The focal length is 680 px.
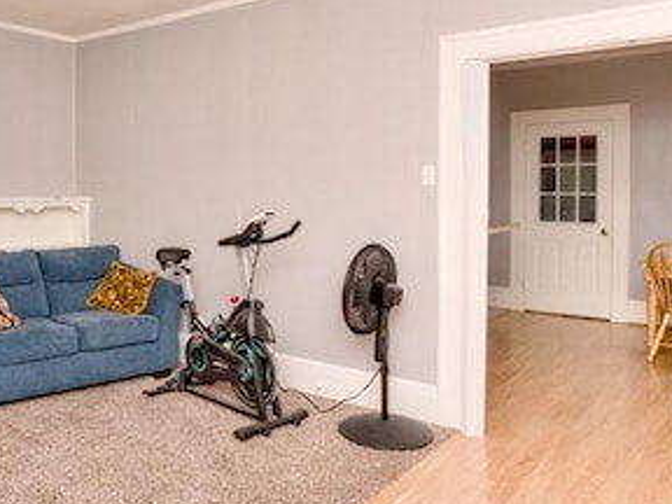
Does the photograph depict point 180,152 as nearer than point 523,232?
Yes

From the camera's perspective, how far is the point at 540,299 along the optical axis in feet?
24.6

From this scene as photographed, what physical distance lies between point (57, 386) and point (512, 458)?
98.0 inches

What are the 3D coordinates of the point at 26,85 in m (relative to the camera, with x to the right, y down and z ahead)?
(-2.42, -1.31, 4.90)

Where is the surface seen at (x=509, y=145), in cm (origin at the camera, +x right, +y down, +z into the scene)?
(180, -118, 770)

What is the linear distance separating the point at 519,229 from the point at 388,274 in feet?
14.0

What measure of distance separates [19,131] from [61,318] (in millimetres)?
1663

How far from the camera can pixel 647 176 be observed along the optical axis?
6.92 meters

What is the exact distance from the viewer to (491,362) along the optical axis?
17.6 feet

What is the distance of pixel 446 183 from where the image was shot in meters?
3.71

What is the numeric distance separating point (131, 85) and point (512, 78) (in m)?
4.28

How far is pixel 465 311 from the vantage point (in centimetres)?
377

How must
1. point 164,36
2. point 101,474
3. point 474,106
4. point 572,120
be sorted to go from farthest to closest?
point 572,120, point 164,36, point 474,106, point 101,474

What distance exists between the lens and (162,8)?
447 cm

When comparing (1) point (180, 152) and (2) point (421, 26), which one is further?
(1) point (180, 152)

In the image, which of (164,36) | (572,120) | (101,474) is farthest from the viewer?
(572,120)

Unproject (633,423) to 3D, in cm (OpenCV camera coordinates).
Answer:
(155, 90, 411)

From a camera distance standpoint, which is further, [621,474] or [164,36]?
[164,36]

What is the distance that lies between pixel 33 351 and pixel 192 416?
3.28 feet

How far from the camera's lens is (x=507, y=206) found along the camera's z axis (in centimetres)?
773

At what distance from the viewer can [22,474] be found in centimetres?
286

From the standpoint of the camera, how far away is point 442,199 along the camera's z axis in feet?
12.2

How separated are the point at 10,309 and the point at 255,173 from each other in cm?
182
